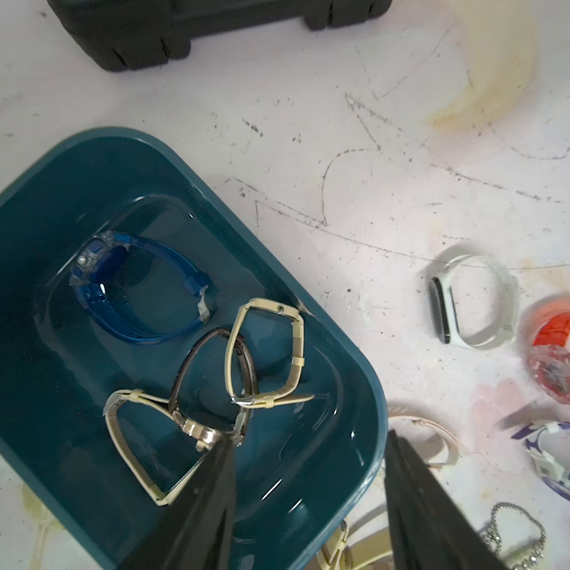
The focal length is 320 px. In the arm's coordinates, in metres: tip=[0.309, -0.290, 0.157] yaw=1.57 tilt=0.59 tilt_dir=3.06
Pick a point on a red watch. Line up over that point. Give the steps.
Red watch: pixel (559, 371)
Where the gripper would land: (301, 376)
Gap right in the image ≈ 0.177 m
Gap up in the image ≈ 0.004 m
Image right, in the arm's axes = (cos(yaw), sin(yaw)) = (cos(1.57), sin(1.57)) = (0.001, 1.000)
Image up, in the arm's axes = (-sin(yaw), cos(yaw)) = (-1.000, 0.001)
Move = gap right × image right + gap up × image up = 0.177 × (0.001, 1.000) + 0.004 × (-1.000, 0.001) = (-0.004, 0.177) m
Target = tip + move = (0.309, -0.290) + (-0.004, 0.177) = (0.305, -0.113) m
Length of the move = √((-0.004)² + 0.177²) = 0.177 m
Already lined up (within 0.02 m)? 0.177 ≥ 0.02, so no
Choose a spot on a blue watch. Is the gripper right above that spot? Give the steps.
Blue watch: pixel (100, 260)
Where the gripper would land: (301, 376)
Gap right in the image ≈ -0.129 m
Gap up in the image ≈ 0.075 m
Image right, in the arm's axes = (cos(yaw), sin(yaw)) = (cos(1.57), sin(1.57)) = (0.001, 1.000)
Image up, in the arm's axes = (-sin(yaw), cos(yaw)) = (-1.000, 0.001)
Move = gap right × image right + gap up × image up = -0.129 × (0.001, 1.000) + 0.075 × (-1.000, 0.001) = (-0.075, -0.129) m
Target = tip + move = (0.309, -0.290) + (-0.075, -0.129) = (0.234, -0.419) m
Length of the move = √((-0.075)² + (-0.129)²) = 0.149 m
Lined up (within 0.02 m)? 0.149 ≥ 0.02, so no
